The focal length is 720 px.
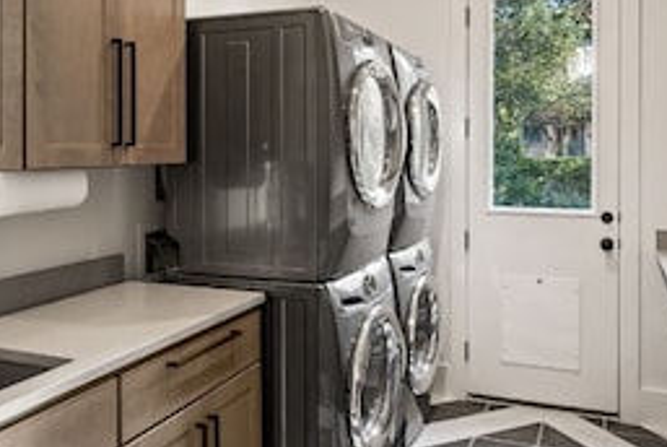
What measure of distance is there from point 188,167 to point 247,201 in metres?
0.28

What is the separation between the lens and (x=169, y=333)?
78.0 inches

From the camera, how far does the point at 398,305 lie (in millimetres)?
3056

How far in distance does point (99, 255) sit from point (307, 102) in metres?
0.91

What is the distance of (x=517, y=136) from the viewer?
3.72m

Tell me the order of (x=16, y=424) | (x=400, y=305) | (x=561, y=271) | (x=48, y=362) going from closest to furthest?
(x=16, y=424) → (x=48, y=362) → (x=400, y=305) → (x=561, y=271)

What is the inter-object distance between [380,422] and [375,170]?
0.96 meters

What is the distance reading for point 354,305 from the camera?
2533 millimetres

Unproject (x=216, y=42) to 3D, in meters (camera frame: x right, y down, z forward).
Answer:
(-0.41, -0.64, 2.49)

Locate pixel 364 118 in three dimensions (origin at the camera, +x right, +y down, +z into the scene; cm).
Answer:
(11, -39, 254)

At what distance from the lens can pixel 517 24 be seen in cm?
366

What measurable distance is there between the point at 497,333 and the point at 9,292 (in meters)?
2.51

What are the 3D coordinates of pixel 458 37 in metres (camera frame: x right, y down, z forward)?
(0.67, -1.01, 3.76)

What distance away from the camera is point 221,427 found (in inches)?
88.3

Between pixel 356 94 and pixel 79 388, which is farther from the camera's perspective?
pixel 356 94

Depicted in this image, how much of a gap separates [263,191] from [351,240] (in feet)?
1.15

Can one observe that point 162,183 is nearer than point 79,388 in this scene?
No

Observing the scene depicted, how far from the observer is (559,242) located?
145 inches

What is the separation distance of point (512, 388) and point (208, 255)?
2032mm

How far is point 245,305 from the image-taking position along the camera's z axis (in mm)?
2351

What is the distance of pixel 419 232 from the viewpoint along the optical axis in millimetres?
3437

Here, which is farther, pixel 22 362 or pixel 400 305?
pixel 400 305

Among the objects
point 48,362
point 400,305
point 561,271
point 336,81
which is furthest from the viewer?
point 561,271
